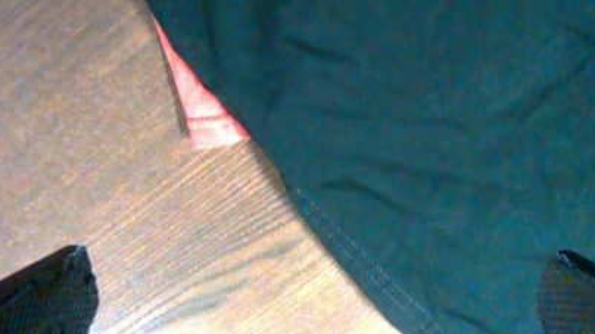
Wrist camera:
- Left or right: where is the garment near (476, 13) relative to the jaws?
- right
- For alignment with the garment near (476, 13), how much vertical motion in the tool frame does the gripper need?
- 0.5 inches up
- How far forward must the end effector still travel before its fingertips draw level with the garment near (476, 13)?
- around 6.2 inches
